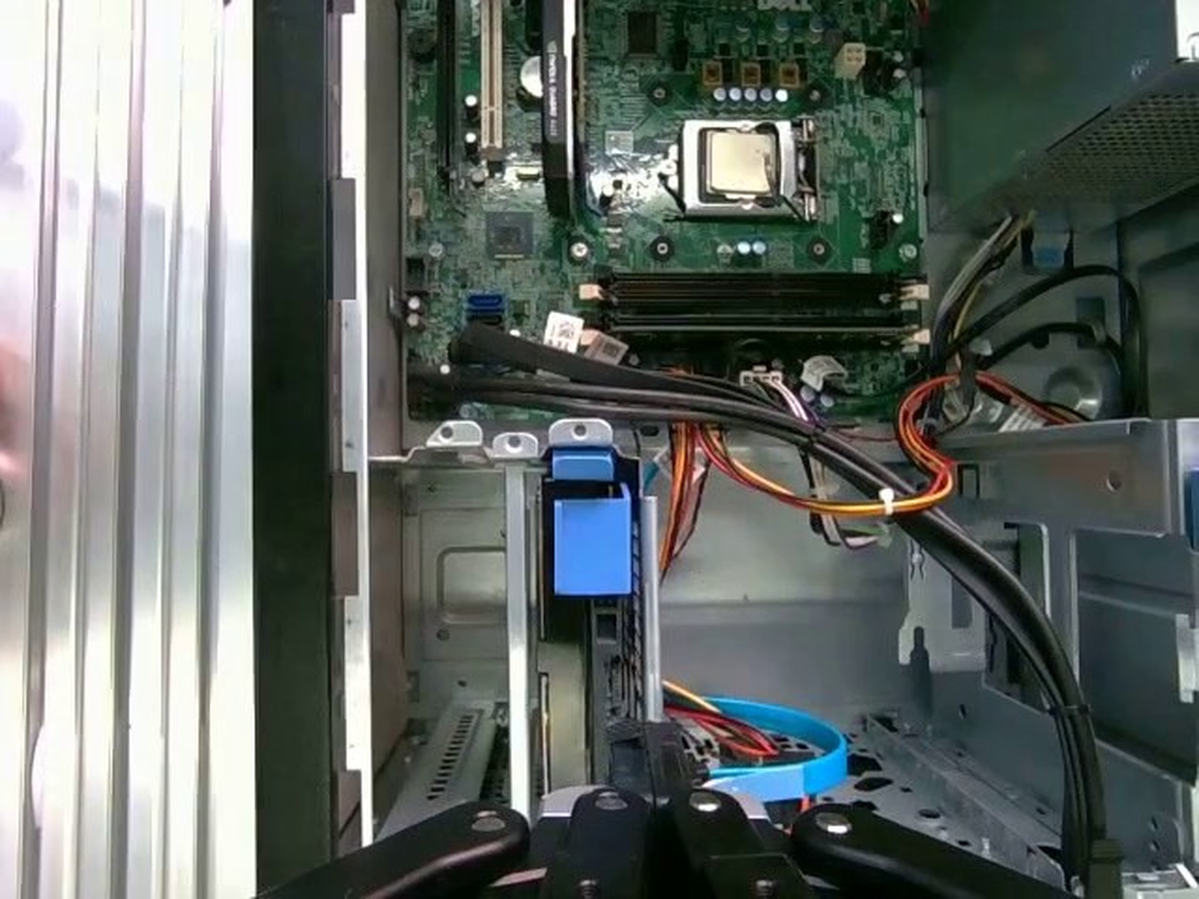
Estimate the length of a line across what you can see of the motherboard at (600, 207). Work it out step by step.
Physical span ~ 24.4 cm
Opposite edges: (403, 207), (918, 207)
Apparent span = 918 - 403 = 515 px
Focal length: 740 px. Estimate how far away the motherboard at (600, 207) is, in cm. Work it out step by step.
Distance = focal length * physical span / apparent span = 740 * 24.4 / 515 = 35.1 cm
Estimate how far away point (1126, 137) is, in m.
0.262
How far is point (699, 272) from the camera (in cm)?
34.7
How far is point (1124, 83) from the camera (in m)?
0.234
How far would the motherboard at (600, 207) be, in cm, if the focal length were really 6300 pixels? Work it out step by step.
Distance = focal length * physical span / apparent span = 6300 * 24.4 / 515 = 298.5 cm
